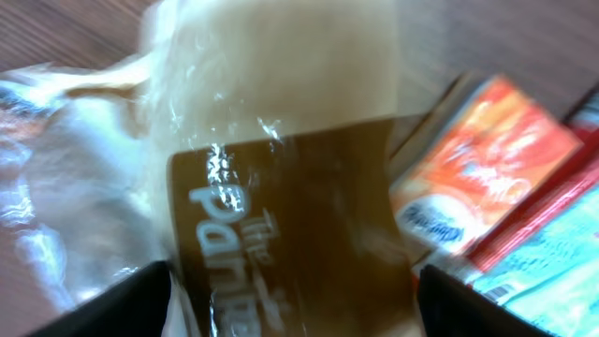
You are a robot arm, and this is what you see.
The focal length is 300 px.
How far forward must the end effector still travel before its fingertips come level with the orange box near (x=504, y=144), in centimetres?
5.1 cm
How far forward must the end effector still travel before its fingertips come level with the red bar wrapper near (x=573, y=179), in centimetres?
4.7 cm
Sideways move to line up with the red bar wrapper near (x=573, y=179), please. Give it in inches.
4.8 in right
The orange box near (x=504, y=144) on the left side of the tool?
no
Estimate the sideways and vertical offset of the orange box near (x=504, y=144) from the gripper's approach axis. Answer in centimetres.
8.9 cm right, 2.6 cm up
